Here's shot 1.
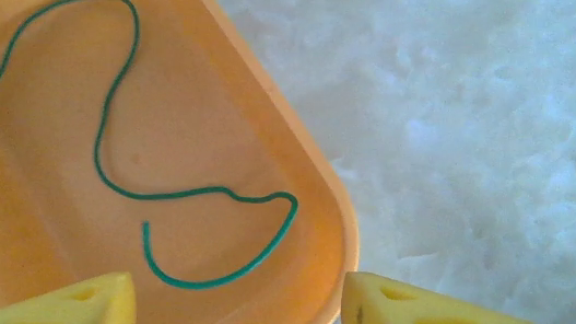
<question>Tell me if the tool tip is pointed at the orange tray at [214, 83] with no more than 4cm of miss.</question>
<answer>Yes.</answer>
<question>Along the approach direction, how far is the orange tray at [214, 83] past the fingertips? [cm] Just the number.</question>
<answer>17.7</answer>
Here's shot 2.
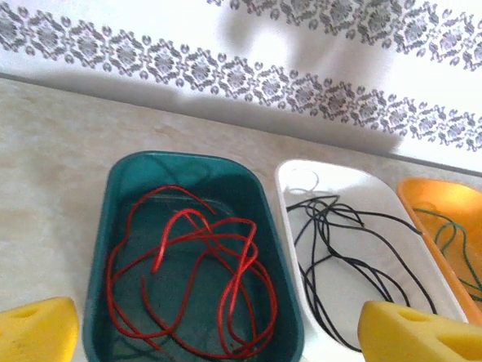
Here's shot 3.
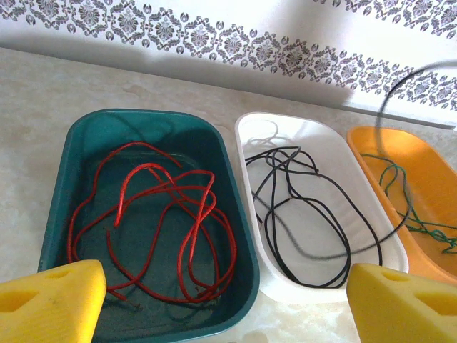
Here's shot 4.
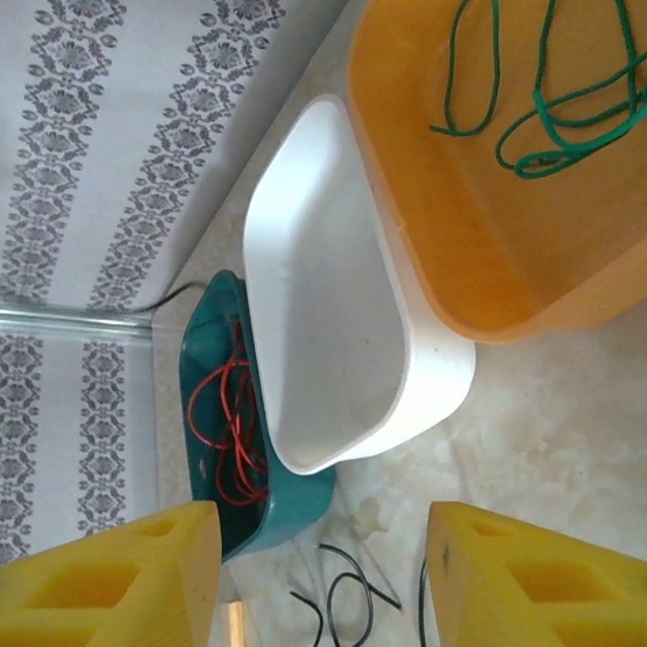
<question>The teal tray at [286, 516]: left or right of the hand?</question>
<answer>left</answer>
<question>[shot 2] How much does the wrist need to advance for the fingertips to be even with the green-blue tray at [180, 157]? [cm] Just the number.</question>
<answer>27.9</answer>
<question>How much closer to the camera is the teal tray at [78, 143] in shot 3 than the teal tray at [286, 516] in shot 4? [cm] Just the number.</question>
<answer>9.5</answer>
